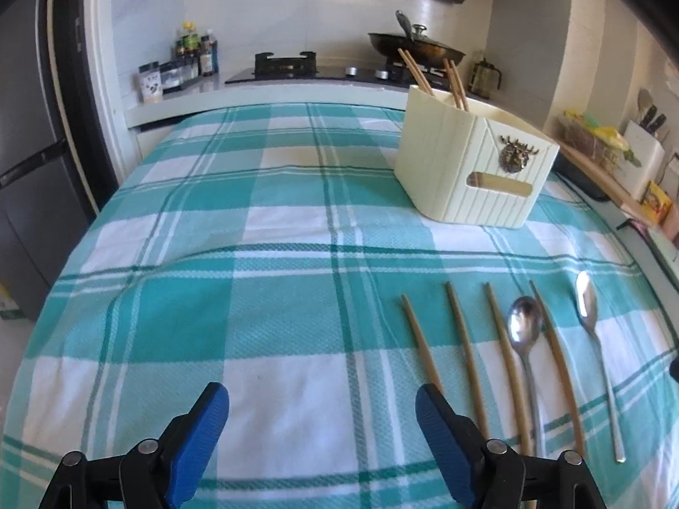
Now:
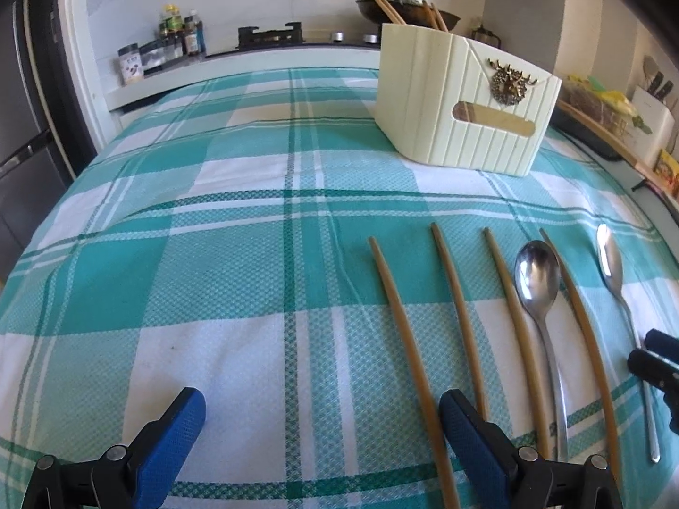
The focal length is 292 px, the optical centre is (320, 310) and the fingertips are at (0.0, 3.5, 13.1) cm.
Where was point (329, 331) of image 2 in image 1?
[379, 367]
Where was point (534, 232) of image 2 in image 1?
[524, 283]
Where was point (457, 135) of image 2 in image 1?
[468, 198]
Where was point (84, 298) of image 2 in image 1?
[153, 330]
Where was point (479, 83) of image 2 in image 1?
[491, 156]
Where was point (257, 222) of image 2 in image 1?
[311, 273]
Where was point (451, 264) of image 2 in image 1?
[461, 314]
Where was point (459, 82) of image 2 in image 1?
[475, 155]
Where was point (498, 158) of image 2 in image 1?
[499, 215]
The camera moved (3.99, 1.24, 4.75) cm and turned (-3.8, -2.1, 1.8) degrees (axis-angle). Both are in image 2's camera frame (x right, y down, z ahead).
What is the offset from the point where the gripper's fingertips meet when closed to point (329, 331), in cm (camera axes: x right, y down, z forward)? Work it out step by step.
In image 1: (379, 367)
Lens distortion: small
With the camera's turn undone = (379, 367) rotated by (3.8, 2.1, -1.8) degrees = (391, 345)
Parallax in x = 391 - 329 = 62 px
Pixels from centre = 391 - 320 = 71 px
Depth = (focal length × move right - pixels from centre × move ahead) / parallax = (292 × 3.99 - 71 × 4.75) / 62 = (1165.08 - 337.25) / 62 = 827.83 / 62 = 13.4 cm
Right of the camera = (x - centre x) × depth / focal length = (329 - 320) × 13.4 / 292 = 0.4 cm
Down from the camera = (y - centre y) × depth / focal length = (331 - 310) × 13.4 / 292 = 1.0 cm
From the fingertips = (right, down, depth) - fingertips = (0.4, 1.0, 13.4) - (0.0, 3.5, 13.1) = (0.4, -2.5, 0.3) cm
Between the fingers? no
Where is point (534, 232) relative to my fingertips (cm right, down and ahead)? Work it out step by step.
In image 1: (524, 283)
Lens distortion: too large to triangulate
Depth ≈ 17.6 cm
Right of the camera ≈ 16.6 cm
Down from the camera ≈ -6.0 cm
From the fingertips = (right, down, depth) - fingertips = (16.6, -6.0, 17.6) - (0.0, 3.5, 13.1) = (16.6, -9.5, 4.5) cm
Between the fingers? no
